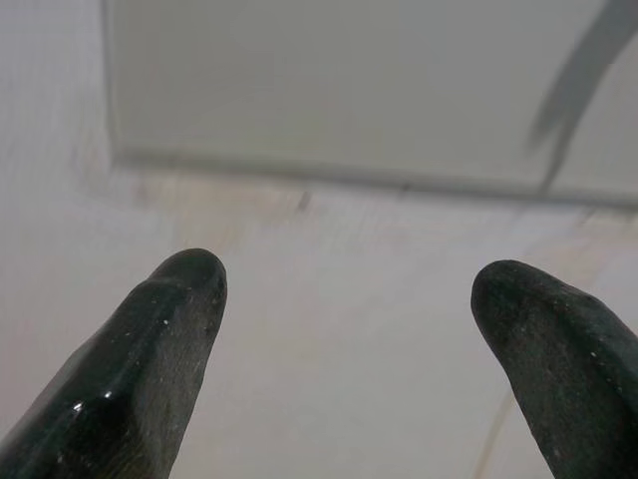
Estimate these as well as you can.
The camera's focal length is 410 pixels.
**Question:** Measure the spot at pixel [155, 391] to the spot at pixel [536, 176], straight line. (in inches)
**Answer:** 8.3 inches

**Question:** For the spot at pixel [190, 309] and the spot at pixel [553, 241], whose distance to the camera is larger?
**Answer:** The spot at pixel [553, 241]

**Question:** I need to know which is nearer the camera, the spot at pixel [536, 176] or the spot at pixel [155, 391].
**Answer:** The spot at pixel [155, 391]

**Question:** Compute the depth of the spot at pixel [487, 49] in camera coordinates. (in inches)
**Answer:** 7.0 inches

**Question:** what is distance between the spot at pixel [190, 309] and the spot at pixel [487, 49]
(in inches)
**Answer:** 6.8 inches

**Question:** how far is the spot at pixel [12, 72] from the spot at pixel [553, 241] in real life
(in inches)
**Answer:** 11.1 inches

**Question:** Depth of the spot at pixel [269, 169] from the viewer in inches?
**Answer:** 7.8 inches

